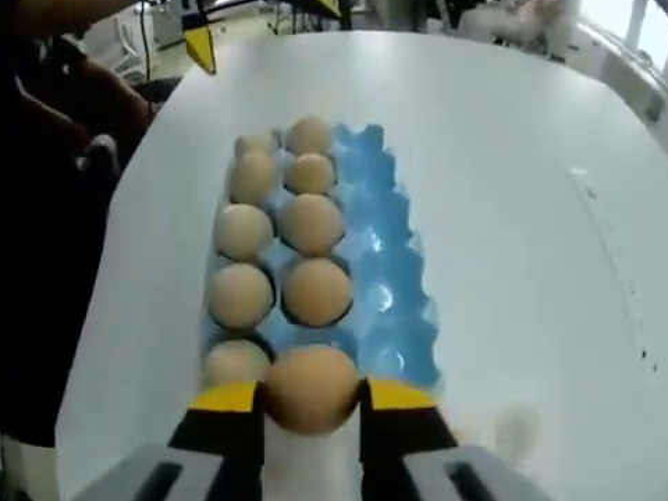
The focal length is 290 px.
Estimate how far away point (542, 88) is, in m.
0.37
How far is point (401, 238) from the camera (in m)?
0.20
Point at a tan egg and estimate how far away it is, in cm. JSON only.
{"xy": [242, 298], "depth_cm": 16.1}
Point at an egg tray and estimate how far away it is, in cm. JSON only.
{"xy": [387, 331], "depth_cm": 16.5}
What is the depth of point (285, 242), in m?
0.19
